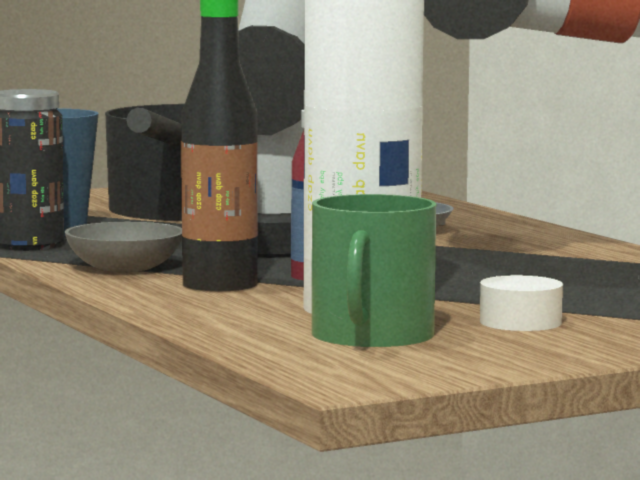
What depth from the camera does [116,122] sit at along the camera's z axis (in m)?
2.024

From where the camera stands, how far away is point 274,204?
1822 millimetres

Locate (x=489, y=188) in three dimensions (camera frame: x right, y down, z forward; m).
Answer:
(0.194, -0.059, 2.410)

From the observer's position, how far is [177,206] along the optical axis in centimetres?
200.3

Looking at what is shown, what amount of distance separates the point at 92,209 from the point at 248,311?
52.4cm

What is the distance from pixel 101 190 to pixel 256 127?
572mm

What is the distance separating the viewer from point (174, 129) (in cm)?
192.6

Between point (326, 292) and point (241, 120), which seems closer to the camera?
point (326, 292)

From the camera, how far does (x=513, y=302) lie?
152.2 cm

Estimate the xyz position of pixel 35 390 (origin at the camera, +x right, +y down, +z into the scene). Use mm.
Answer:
(-644, 341, 4778)

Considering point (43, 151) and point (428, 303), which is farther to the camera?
point (43, 151)

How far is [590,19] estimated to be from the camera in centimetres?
169.2

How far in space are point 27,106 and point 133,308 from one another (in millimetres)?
293

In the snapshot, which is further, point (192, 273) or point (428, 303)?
point (192, 273)

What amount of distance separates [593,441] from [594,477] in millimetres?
39

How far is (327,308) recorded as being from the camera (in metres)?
1.478

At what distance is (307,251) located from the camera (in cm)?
157.9
